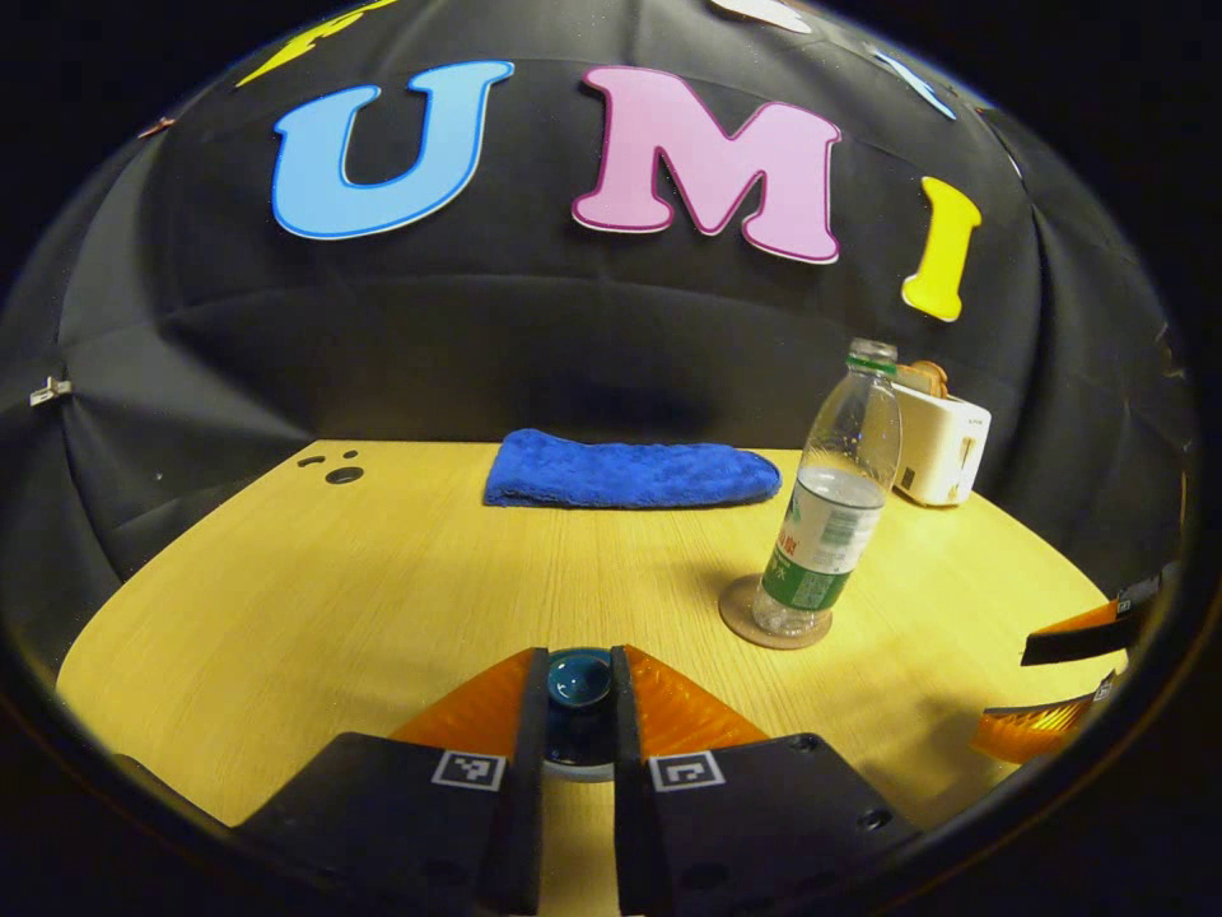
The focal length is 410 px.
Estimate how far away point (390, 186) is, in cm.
33.1
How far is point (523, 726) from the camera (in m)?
0.086
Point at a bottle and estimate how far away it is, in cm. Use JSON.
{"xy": [850, 456], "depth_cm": 18.9}
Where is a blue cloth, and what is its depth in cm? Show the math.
Position in the image: (550, 473)
Opposite edges: (492, 466), (779, 474)
Size in the image = sqrt((779 - 492)^2 + (474 - 466)^2) = 287 px
Actual size: about 34.6 cm
Depth = focal length * actual size / size in the image = 410 * 34.6 / 287 = 49.4 cm
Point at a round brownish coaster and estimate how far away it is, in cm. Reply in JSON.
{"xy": [737, 596], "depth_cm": 29.7}
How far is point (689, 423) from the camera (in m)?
0.568
